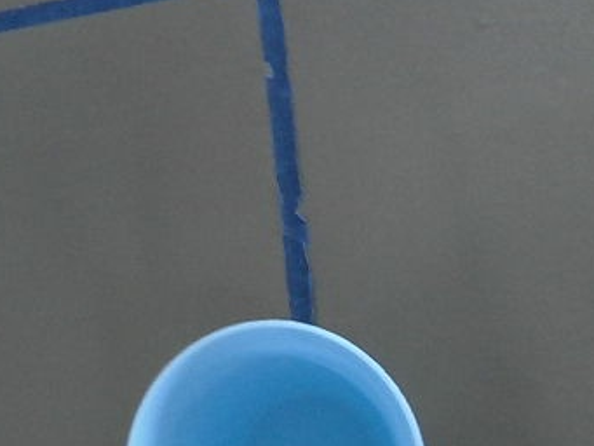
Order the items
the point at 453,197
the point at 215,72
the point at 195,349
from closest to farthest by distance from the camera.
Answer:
the point at 195,349 < the point at 453,197 < the point at 215,72

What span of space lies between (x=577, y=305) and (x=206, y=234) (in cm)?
13.6

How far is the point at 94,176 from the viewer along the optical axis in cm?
32.1

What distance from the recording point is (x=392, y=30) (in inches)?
12.52

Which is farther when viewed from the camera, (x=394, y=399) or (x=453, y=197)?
(x=453, y=197)

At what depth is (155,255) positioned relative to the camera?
1.013 feet

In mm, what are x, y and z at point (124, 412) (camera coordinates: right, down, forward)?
(-64, 71, 295)

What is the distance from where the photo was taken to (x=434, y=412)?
0.28 metres

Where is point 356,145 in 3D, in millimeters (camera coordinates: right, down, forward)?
(22, -29, 308)

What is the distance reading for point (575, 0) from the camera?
31.0cm

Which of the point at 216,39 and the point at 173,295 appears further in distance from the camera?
the point at 216,39

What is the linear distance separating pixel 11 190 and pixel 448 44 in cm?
18.2

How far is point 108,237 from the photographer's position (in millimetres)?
313

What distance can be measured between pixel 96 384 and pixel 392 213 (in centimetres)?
12.8

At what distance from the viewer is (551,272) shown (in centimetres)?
28.6

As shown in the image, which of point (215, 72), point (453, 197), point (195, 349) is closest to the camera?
point (195, 349)

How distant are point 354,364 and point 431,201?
87mm

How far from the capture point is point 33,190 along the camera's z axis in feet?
1.06

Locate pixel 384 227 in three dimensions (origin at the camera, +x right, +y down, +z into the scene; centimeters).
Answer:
(3.2, 0.2, 29.9)

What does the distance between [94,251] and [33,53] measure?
92mm

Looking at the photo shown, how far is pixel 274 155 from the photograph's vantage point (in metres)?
0.31

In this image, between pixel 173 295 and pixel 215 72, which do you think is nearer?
pixel 173 295

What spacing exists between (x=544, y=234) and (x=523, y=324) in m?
0.03
